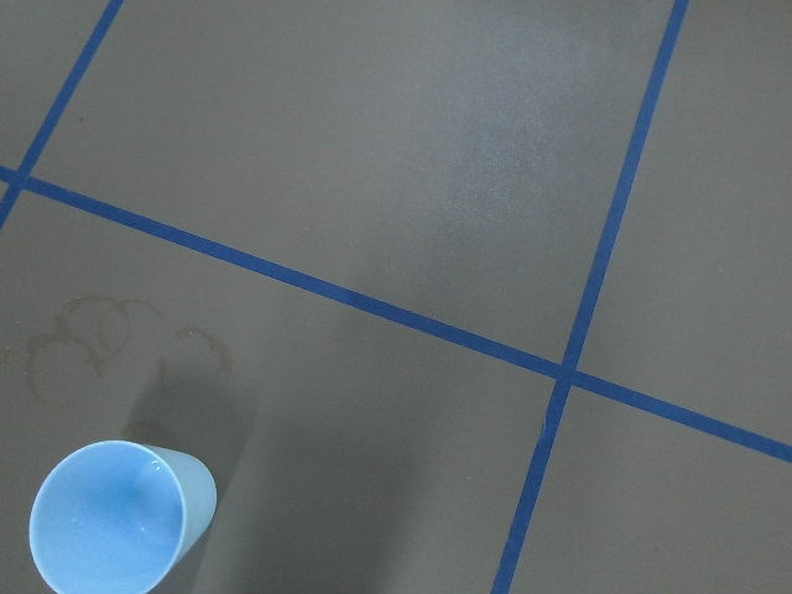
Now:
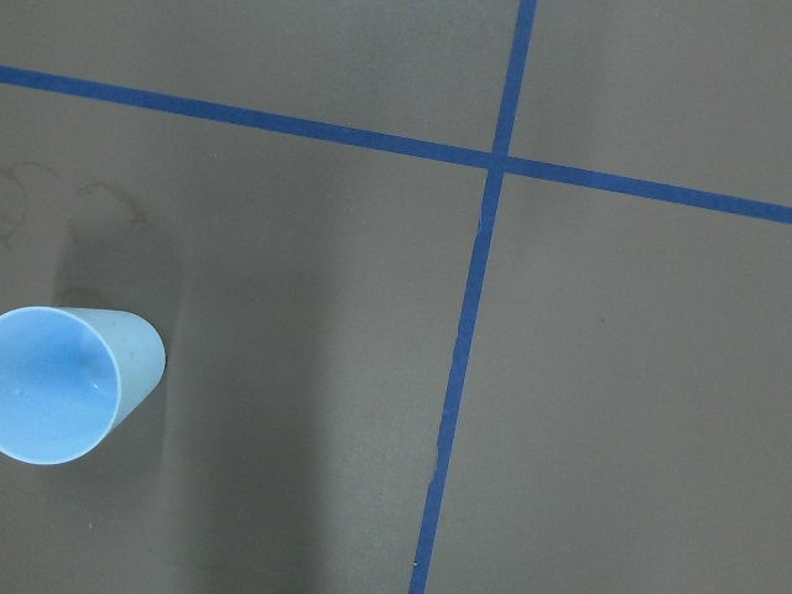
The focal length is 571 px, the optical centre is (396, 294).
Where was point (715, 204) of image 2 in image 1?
[772, 450]
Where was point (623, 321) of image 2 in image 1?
[676, 554]
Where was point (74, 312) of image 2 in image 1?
[158, 452]
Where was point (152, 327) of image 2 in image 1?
[211, 475]
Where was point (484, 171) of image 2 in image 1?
[552, 380]
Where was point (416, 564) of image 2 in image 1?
out of view
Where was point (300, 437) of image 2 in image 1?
out of view
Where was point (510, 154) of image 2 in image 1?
[578, 368]
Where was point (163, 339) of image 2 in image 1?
[218, 489]
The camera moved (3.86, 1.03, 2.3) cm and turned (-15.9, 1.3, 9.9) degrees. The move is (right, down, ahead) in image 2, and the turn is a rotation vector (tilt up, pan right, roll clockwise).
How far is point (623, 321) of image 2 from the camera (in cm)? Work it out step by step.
Match in image 1: (676, 554)
Lens distortion: small
Corrected for the turn = (676, 554) rotated by (15.9, -1.3, -9.9) degrees = (666, 334)
Disparity in x = 666 − 623 = 43 px
Pixels from centre = 666 − 396 = 270 px
Depth = (focal length × move right − pixels from centre × move ahead) / disparity = (571 × 3.86 − 270 × 2.3) / 43 = (2204.06 − 621) / 43 = 1583.06 / 43 = 36.8 cm
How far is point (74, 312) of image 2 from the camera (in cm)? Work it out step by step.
Match in image 1: (158, 452)
Lens distortion: small
Corrected for the turn = (158, 452) rotated by (15.9, -1.3, -9.9) degrees = (170, 329)
Disparity in x = 170 − 74 = 96 px
Pixels from centre = 170 − 396 = -226 px
Depth = (focal length × move right − pixels from centre × move ahead) / disparity = (571 × 3.86 − (-226) × 2.3) / 96 = (2204.06 − (-519.8)) / 96 = 2723.86 / 96 = 28.4 cm
